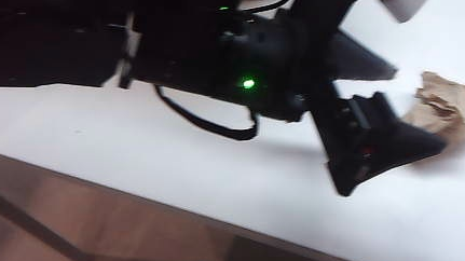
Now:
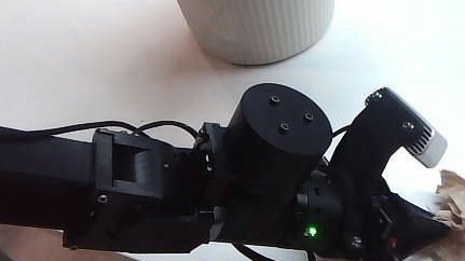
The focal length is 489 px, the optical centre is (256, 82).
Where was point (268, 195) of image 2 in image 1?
moved
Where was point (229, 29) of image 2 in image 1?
out of view
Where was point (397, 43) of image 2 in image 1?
out of view
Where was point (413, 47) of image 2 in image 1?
out of view
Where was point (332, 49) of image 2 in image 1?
out of view
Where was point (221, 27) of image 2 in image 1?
out of view
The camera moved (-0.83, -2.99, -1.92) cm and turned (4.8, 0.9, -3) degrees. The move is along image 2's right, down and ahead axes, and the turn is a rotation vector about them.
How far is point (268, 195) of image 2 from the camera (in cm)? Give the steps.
In image 1: it moved, so can't triangulate
Depth ≈ 28.6 cm
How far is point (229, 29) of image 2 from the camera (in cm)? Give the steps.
In image 1: out of view, so can't triangulate
Depth ≈ 54.7 cm
